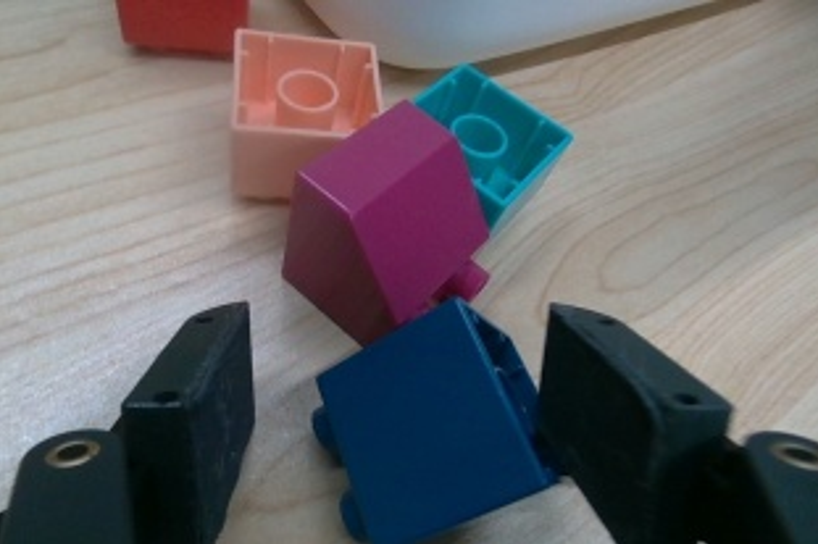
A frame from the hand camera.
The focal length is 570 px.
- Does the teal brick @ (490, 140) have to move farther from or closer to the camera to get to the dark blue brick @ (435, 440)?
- closer
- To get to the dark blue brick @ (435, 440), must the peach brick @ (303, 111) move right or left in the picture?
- right
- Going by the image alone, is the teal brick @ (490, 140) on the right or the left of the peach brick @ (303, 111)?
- right
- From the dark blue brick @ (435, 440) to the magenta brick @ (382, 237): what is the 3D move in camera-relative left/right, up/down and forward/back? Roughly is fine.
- left: 1 cm; up: 3 cm; forward: 1 cm
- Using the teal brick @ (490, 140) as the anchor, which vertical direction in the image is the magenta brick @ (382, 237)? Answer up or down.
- down
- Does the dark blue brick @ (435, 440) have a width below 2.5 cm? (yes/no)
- no
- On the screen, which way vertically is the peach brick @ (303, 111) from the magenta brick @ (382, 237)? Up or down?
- up
